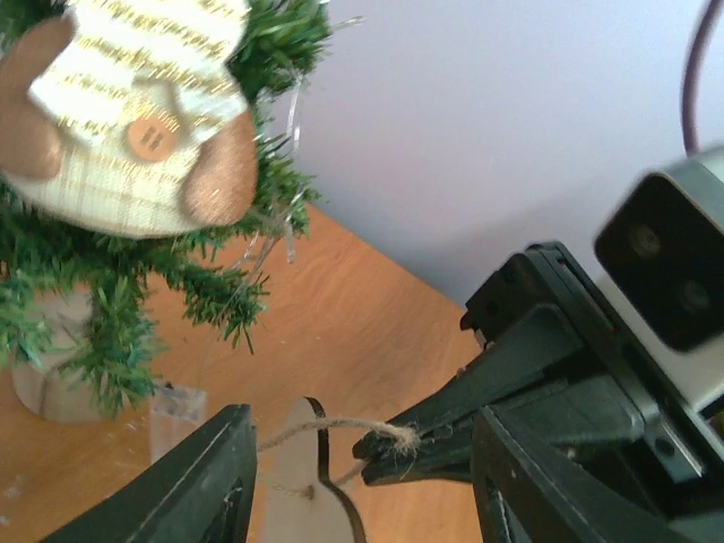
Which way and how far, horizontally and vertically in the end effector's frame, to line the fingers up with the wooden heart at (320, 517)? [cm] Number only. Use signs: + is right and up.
(-1.4, -5.8)
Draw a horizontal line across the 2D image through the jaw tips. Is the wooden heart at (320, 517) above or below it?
below
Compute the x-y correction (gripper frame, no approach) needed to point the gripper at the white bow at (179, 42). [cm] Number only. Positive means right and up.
(-5.8, 7.9)
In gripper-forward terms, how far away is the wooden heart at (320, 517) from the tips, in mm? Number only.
23
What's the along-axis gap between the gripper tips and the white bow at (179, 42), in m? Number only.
0.082
